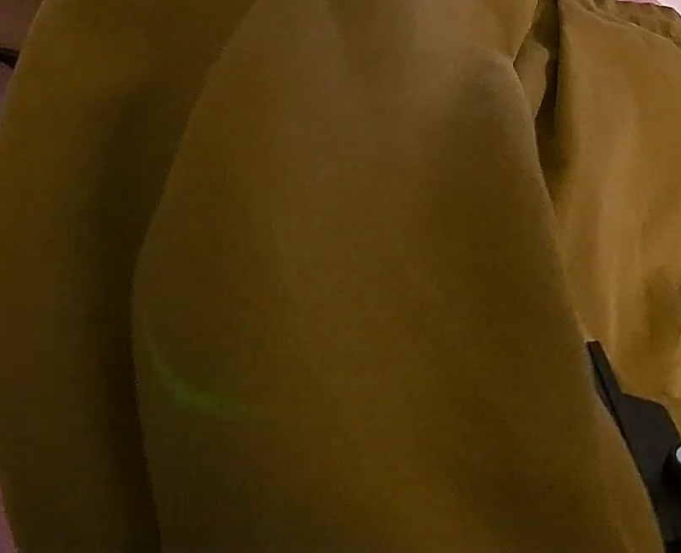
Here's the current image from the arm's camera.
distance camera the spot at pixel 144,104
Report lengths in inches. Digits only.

3.0

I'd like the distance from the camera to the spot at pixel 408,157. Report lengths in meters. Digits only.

0.073

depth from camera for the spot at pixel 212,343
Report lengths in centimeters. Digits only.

6.0

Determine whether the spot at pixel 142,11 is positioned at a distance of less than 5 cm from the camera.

No

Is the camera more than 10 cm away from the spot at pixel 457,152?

No

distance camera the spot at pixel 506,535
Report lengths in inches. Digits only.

2.2

